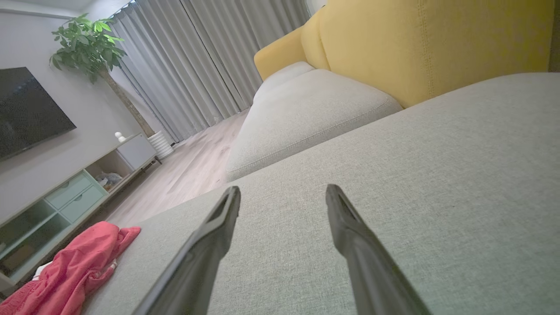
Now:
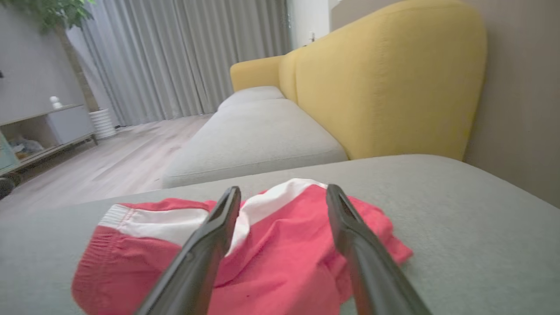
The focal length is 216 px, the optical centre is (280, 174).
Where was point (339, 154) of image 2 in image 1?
[391, 105]
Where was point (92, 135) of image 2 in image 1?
[155, 157]
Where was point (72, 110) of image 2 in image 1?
[134, 139]
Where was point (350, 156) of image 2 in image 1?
[404, 105]
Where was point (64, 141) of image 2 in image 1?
[136, 167]
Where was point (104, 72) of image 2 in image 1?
[149, 100]
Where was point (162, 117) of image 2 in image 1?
[207, 125]
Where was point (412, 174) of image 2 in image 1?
[491, 100]
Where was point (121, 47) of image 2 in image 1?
[156, 72]
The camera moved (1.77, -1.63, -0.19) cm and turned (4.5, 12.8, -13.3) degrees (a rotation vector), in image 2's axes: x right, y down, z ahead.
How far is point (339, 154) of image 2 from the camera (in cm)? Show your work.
Same point in image 1: (391, 105)
Lens distortion: small
Without the rotation = (391, 105) rotated by (-4.5, -12.8, 13.3) degrees = (344, 147)
Parallax in y = 147 − 154 = -7 px, too small to triangulate
Estimated depth ≈ 64.3 cm
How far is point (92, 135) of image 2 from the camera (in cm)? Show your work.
Same point in image 1: (155, 157)
Lens distortion: small
Without the rotation = (155, 157) rotated by (-4.5, -12.8, 13.3) degrees = (89, 133)
Parallax in x = 89 − 92 = -3 px, too small to triangulate
Estimated depth ≈ 252.5 cm
